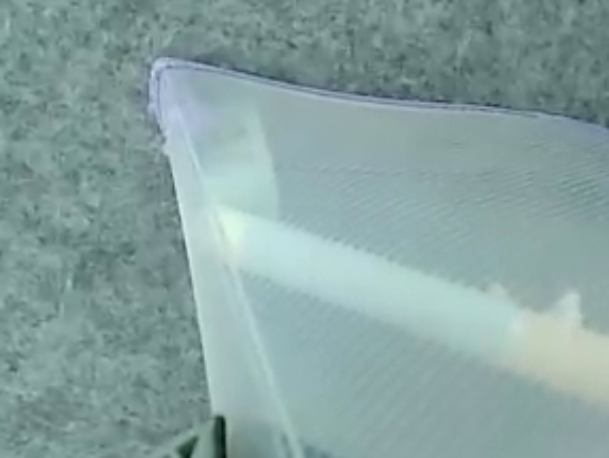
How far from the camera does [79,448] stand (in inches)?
10.10

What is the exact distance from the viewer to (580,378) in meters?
0.21

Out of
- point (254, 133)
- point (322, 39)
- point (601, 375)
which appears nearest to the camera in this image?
point (601, 375)

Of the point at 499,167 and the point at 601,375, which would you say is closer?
the point at 601,375

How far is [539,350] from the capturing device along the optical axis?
0.21 m

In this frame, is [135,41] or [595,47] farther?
[595,47]

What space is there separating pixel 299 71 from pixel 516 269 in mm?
84

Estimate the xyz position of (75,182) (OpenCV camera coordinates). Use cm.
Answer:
(-6.0, -1.2, 25.5)

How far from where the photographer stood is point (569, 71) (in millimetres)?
279

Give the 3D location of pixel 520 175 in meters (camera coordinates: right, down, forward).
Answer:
(0.055, -0.013, 0.247)

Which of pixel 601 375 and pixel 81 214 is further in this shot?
pixel 81 214

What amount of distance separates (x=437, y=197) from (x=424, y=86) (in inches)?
1.96

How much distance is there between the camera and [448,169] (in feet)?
0.79

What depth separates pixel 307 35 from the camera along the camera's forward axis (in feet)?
0.87

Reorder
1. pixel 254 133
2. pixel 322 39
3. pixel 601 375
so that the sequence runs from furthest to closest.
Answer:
pixel 322 39
pixel 254 133
pixel 601 375

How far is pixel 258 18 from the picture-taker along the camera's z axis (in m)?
0.26

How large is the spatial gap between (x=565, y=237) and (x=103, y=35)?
12.9cm

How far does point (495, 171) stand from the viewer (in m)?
0.24

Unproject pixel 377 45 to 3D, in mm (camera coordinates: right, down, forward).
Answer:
(20, -50, 268)

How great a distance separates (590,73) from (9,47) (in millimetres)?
160

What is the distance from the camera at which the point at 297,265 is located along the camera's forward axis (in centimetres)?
21.2

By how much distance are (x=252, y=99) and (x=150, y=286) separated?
5.7 cm

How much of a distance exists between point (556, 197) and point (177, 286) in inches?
4.03
